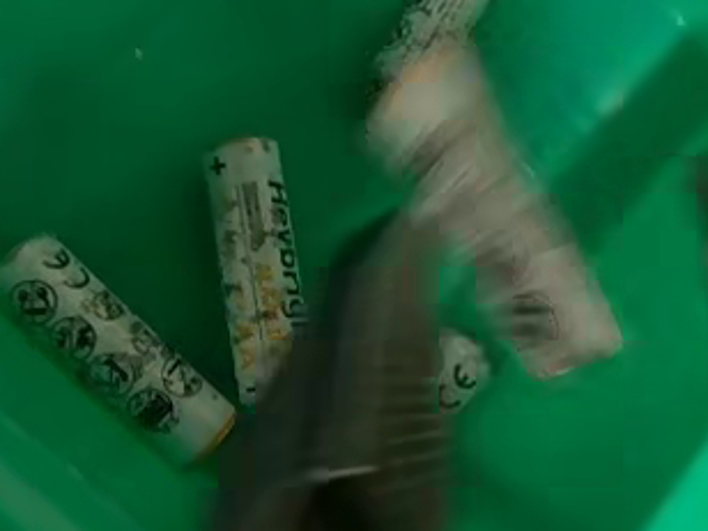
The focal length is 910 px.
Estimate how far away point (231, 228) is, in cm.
18.4
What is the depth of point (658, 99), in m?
0.229
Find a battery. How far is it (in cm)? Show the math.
Location: (58, 299)
Edges: (10, 254), (213, 446)
Size in pixels = sqrt((213 - 10)^2 + (446 - 254)^2) = 279 px
Actual size ≈ 4.9 cm
Distance = focal length * actual size / size in pixels = 910 * 4.9 / 279 = 16.0 cm
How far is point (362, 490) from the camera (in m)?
0.070
